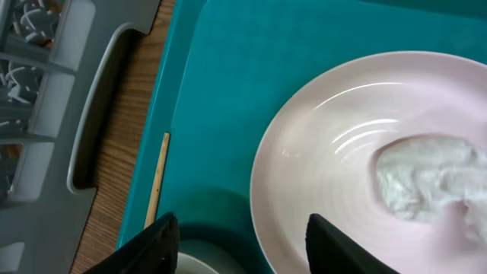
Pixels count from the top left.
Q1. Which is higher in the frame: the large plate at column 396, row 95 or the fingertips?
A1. the large plate at column 396, row 95

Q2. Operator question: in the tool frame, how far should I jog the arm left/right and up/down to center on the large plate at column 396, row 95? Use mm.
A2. right by 100, up by 29

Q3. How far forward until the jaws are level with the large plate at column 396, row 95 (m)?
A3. 0.084

